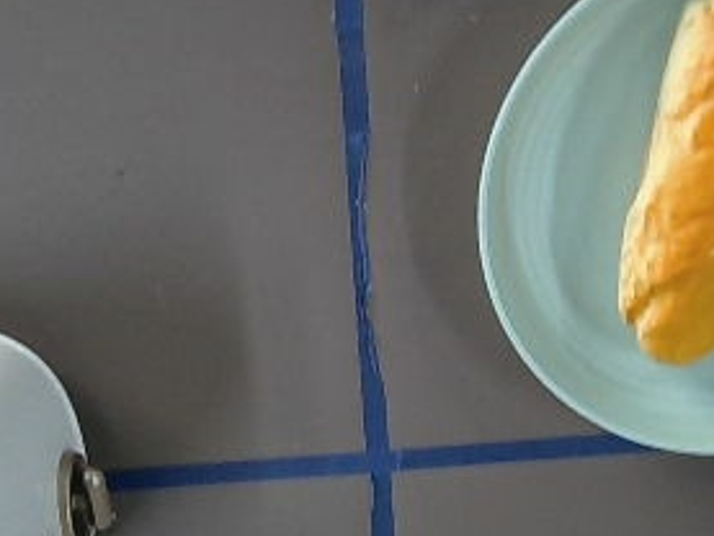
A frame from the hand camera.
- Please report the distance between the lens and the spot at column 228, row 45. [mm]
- about 460 millimetres
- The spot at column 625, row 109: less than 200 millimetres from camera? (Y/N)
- N
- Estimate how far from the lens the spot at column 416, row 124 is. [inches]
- about 18.4 inches
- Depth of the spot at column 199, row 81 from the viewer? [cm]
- about 46.3 centimetres
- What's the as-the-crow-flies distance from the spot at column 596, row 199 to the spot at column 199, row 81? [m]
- about 0.159 metres
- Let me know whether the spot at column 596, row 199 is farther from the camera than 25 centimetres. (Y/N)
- Y
